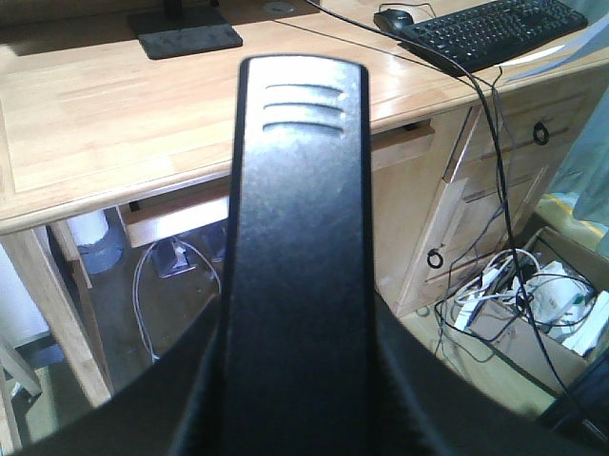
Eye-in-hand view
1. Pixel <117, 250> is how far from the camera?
1375 mm.
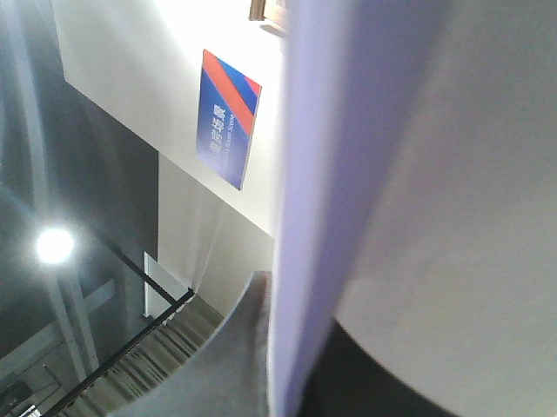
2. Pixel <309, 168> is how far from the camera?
221 mm.
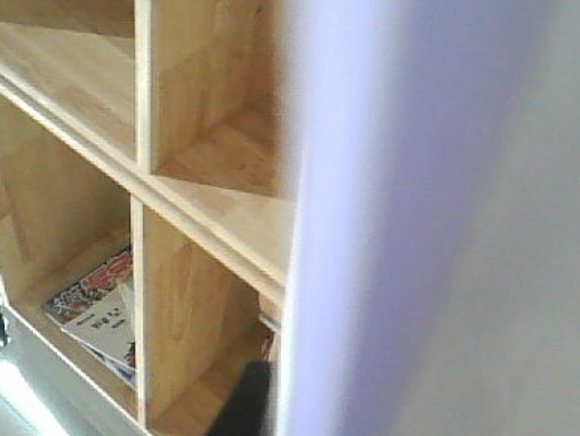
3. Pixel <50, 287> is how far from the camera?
1362 mm.
